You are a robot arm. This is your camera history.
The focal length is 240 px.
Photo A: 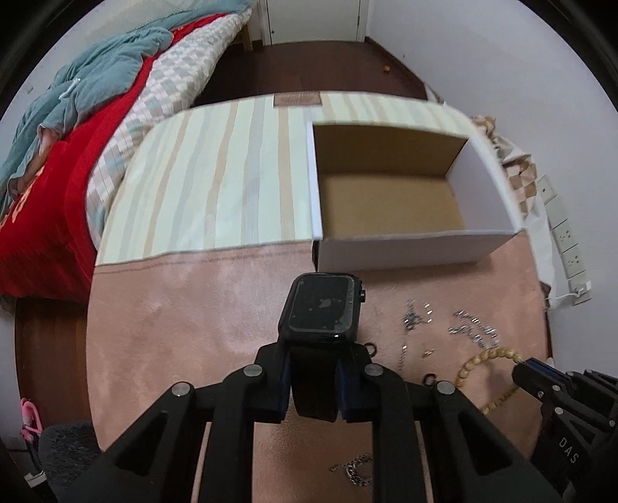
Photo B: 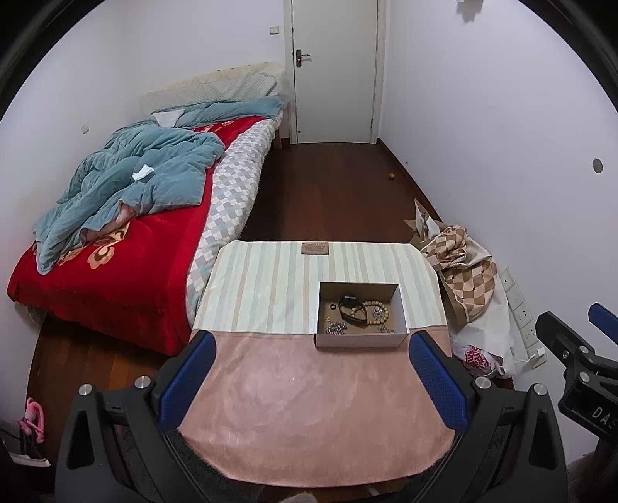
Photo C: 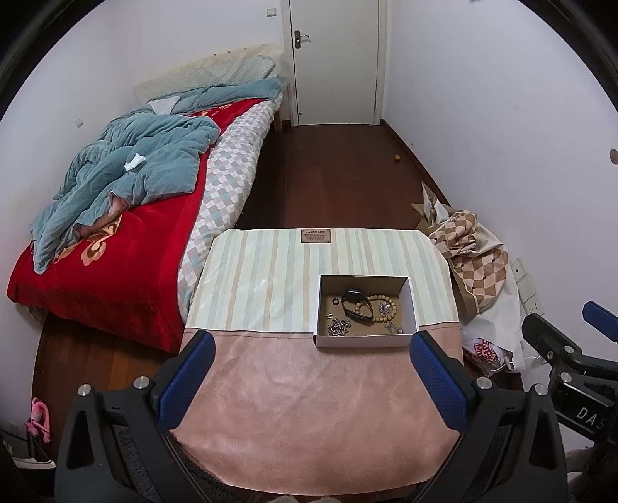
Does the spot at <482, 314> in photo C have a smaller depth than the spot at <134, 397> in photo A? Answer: No.
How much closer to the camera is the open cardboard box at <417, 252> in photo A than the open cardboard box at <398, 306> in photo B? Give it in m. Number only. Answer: 0.306
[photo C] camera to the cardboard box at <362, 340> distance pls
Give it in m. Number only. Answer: 0.387
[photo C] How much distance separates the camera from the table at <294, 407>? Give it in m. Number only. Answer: 0.363
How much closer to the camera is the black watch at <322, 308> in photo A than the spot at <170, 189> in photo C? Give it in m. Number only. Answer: 0.551
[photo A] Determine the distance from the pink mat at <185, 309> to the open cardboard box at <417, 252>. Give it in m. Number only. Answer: 0.212
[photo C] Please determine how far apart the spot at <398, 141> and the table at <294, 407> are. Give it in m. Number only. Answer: 2.161
